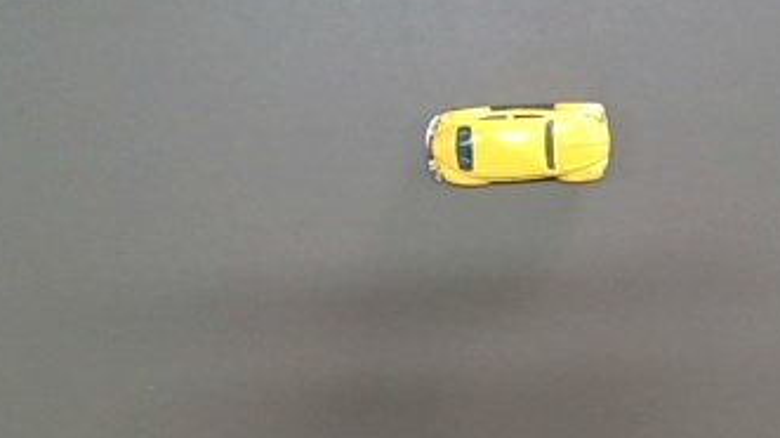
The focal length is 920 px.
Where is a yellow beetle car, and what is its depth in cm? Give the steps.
Position in the image: (486, 144)
Endpoints: (427, 145), (609, 141)
Span in the image = √((609 − 427)² + (145 − 141)²) = 182 px
True span ≈ 10.7 cm
Distance from the camera = focal length × true span / span in the image = 920 × 10.7 / 182 = 54.1 cm
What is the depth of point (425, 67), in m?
0.556
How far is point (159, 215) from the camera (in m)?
0.562
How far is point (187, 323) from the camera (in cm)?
57.0
